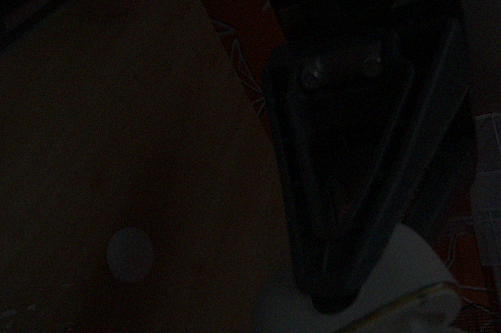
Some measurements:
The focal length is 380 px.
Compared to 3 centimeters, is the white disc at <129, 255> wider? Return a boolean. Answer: true
